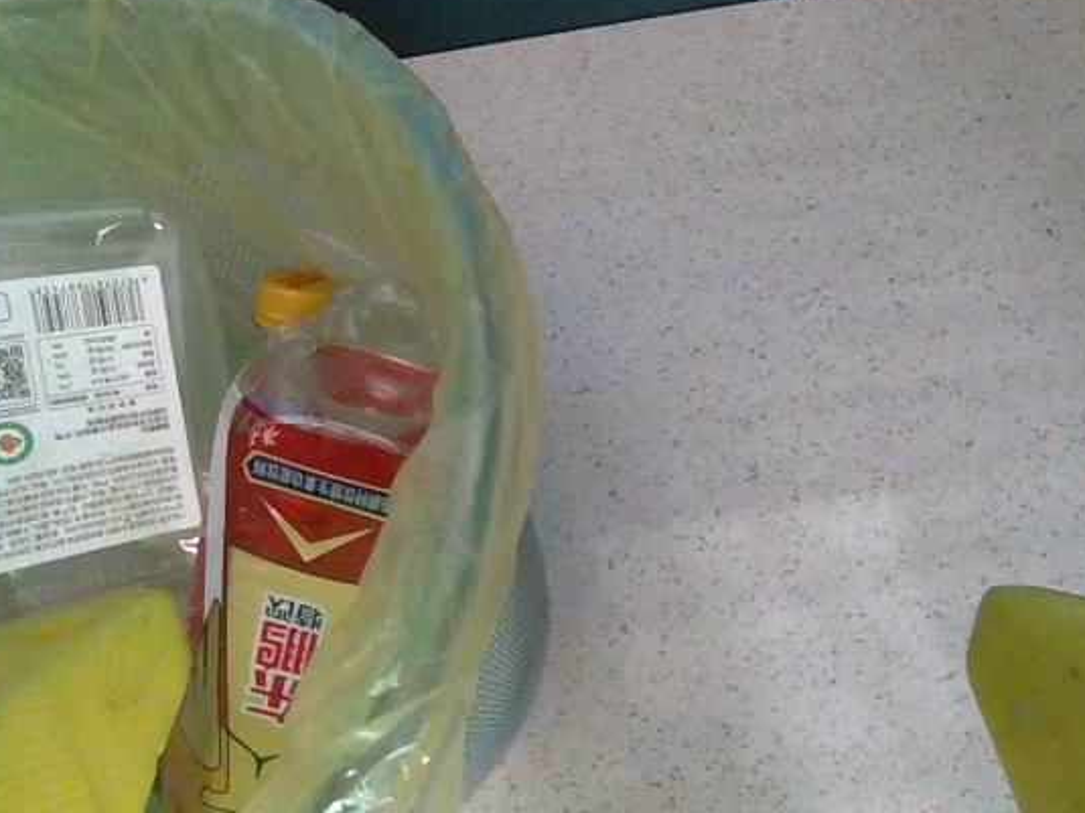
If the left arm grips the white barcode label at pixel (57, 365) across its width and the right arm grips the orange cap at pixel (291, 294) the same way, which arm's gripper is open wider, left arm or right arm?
left arm
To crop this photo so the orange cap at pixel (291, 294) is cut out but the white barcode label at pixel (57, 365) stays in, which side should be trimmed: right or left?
right
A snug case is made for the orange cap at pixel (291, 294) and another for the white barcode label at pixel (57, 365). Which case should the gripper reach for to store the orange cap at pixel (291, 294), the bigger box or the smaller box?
the smaller box
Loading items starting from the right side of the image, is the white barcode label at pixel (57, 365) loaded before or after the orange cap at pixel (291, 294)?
after
